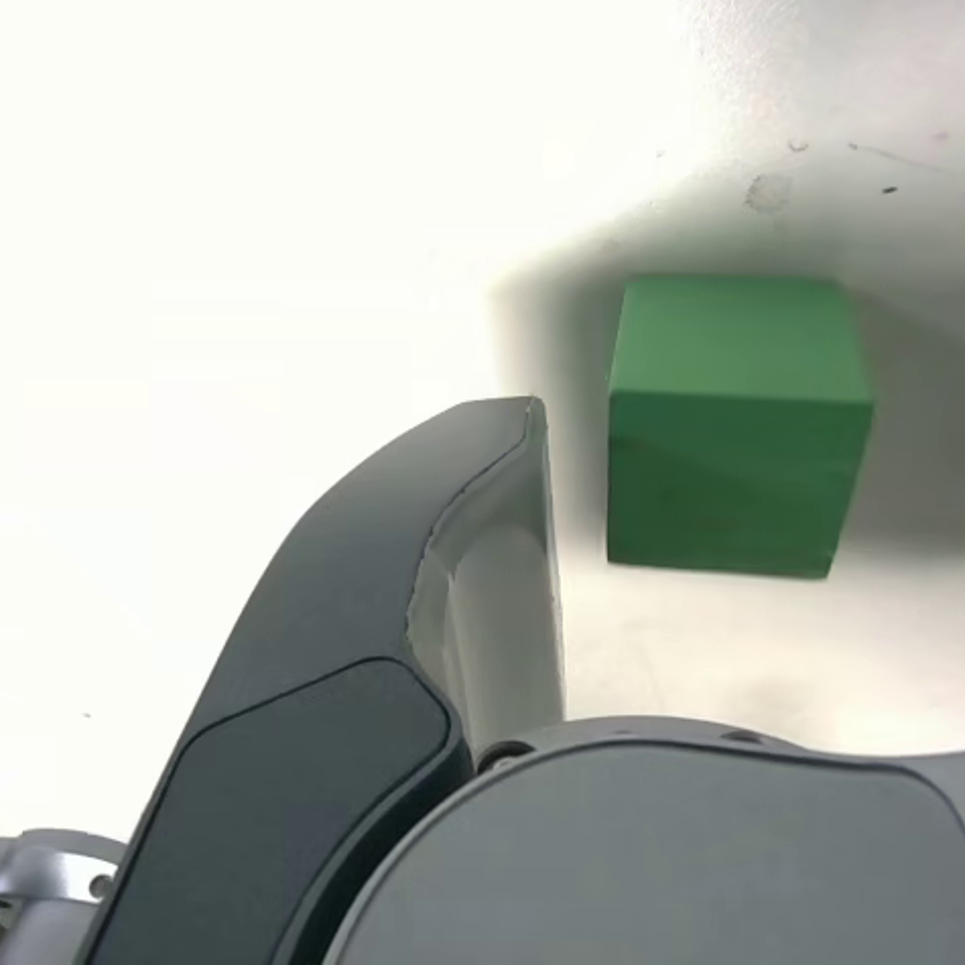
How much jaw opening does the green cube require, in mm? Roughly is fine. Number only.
39
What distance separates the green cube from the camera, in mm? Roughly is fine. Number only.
120
